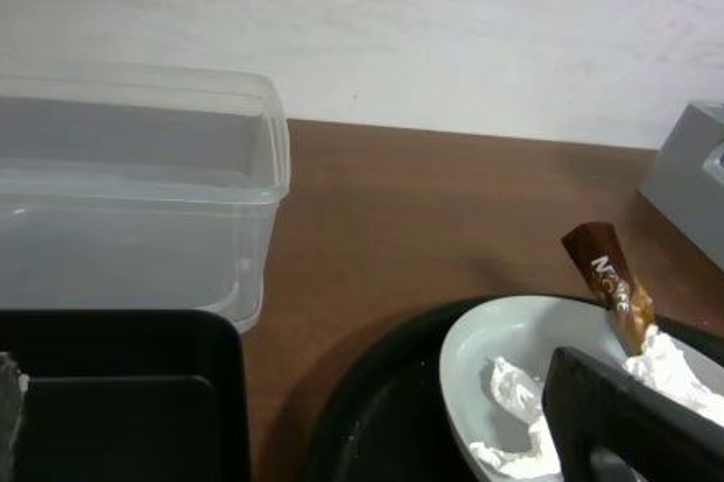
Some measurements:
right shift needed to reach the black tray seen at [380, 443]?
yep
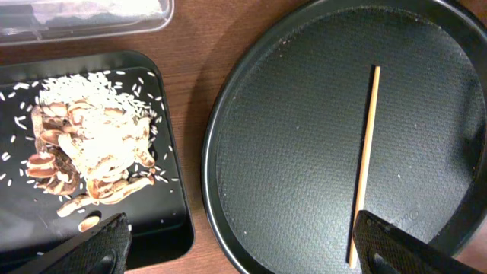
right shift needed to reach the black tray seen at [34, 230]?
nope
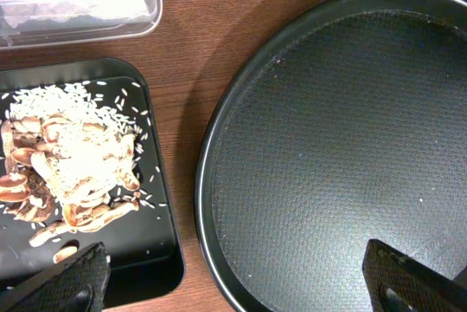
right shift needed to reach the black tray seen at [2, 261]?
nope
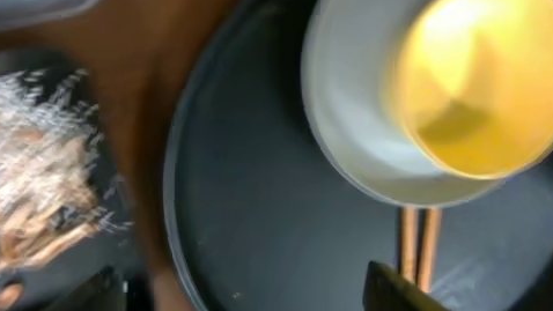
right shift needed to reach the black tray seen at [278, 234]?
yep
